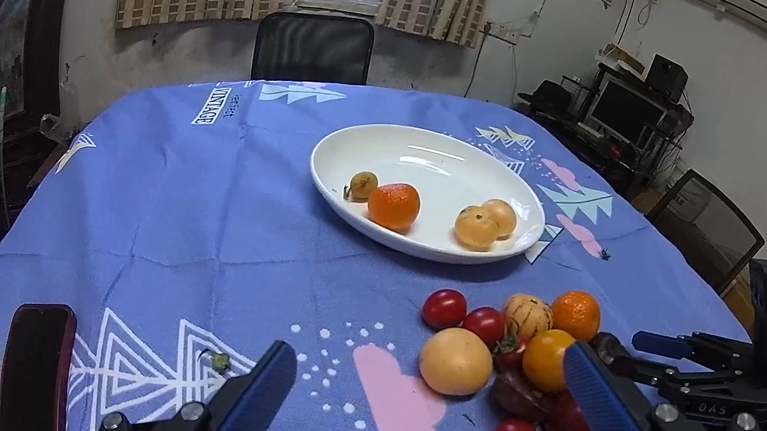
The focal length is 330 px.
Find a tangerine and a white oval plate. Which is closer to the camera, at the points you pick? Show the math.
Tangerine: at (394, 204), depth ≈ 27.2 cm
White oval plate: at (450, 173), depth ≈ 42.1 cm
Depths: 27.2 < 42.1
Closer: tangerine
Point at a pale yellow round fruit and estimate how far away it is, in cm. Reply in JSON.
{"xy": [456, 363], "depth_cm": 18.5}
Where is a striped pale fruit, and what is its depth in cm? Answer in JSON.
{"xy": [528, 315], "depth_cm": 22.5}
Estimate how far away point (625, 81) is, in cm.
144.0
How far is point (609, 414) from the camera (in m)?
0.072
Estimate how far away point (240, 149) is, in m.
0.333
